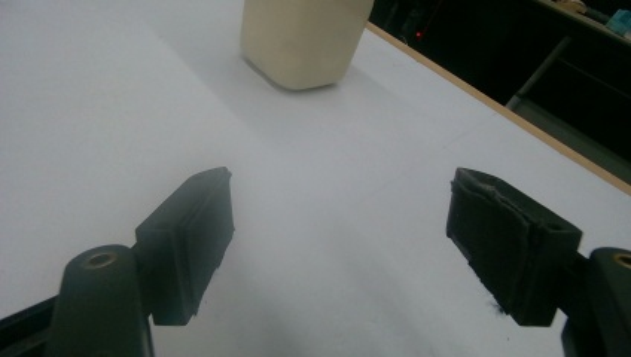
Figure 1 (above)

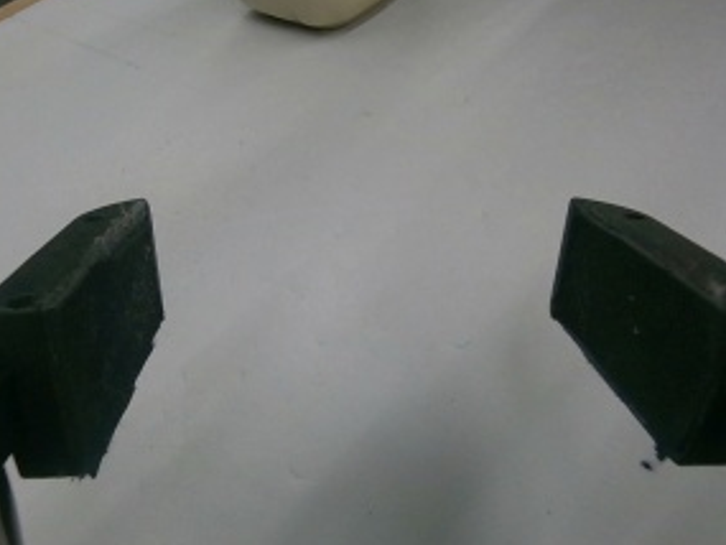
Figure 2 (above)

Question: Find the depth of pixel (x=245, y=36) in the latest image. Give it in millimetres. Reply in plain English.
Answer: 276 mm, roughly.

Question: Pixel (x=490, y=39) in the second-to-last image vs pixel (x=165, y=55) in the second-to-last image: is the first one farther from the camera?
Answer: Yes

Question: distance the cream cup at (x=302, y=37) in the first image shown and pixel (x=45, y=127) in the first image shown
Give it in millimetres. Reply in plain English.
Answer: The distance is about 166 mm.

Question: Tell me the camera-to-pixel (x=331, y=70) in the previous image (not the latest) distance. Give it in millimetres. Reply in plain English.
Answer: Estimated at 273 mm.

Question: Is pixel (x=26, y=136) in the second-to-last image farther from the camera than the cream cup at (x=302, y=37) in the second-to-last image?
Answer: No

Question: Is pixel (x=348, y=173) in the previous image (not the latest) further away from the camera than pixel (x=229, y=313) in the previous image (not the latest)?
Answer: Yes

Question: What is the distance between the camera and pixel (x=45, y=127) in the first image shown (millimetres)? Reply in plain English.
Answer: 172 mm, roughly.

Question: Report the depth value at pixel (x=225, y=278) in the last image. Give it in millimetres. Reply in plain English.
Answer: The depth is 170 mm.

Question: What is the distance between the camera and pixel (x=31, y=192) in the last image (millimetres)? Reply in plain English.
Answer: It's roughly 217 mm from the lens.

